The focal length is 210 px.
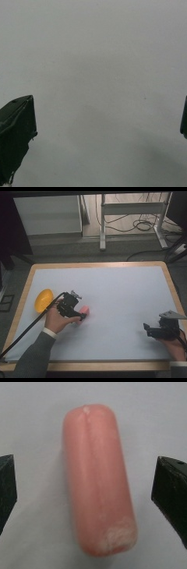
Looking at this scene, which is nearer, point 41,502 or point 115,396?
point 41,502

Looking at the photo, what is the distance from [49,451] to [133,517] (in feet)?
0.276

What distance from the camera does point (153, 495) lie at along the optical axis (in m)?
0.117

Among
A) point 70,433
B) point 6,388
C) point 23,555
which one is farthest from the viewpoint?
point 6,388

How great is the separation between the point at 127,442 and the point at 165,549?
0.083m

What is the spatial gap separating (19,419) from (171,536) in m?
0.144

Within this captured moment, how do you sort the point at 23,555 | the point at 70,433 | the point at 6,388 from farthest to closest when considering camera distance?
the point at 6,388 → the point at 23,555 → the point at 70,433

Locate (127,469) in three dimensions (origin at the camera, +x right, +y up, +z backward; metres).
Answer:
(0.025, 0.005, -0.163)

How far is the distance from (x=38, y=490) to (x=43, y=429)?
4.8 cm

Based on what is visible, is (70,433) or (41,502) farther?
(41,502)

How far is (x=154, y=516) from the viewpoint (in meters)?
0.159

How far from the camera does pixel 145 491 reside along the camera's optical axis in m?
0.162

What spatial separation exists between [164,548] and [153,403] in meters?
0.113

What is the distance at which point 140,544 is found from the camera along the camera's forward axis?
6.04 inches

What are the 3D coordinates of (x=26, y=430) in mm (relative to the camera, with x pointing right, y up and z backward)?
(-52, 35, -158)

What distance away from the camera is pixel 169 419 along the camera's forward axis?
17.6 cm

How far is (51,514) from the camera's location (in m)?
0.148

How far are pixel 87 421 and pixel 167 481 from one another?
4.8 centimetres

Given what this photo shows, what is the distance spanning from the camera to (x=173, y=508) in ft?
0.318

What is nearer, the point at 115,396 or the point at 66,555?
the point at 66,555

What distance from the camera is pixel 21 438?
0.511 feet

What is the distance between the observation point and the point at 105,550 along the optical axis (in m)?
0.098

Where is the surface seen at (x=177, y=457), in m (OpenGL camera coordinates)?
(0.065, 0.014, -0.171)
